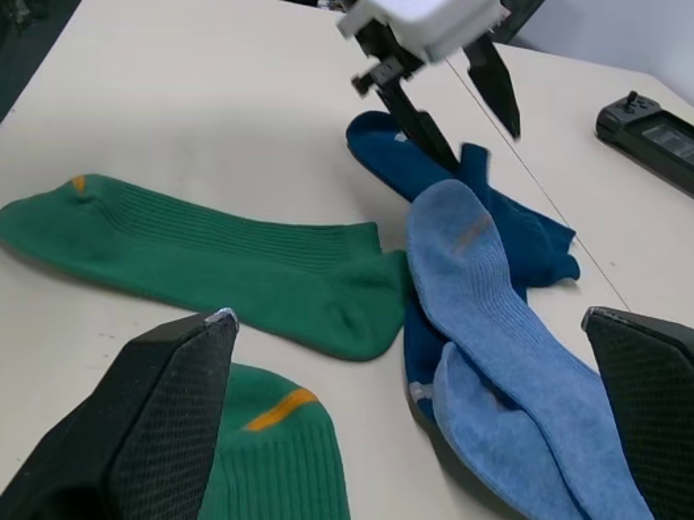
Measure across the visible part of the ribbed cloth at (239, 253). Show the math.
Real size ~ 20.0 cm
Opposite edges: (45, 193), (403, 305)
Apparent size = sqrt((403 - 45)**2 + (305 - 193)**2) = 375 px
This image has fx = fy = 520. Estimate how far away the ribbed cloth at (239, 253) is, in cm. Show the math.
Distance = focal length * real size / apparent size = 520 * 20.0 / 375 = 27.7 cm
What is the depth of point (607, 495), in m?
0.217
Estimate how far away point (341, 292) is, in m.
0.281
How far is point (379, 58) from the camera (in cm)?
29.7
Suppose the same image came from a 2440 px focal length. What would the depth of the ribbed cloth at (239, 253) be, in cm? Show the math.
Distance = focal length * real size / apparent size = 2440 * 20.0 / 375 = 130.1 cm
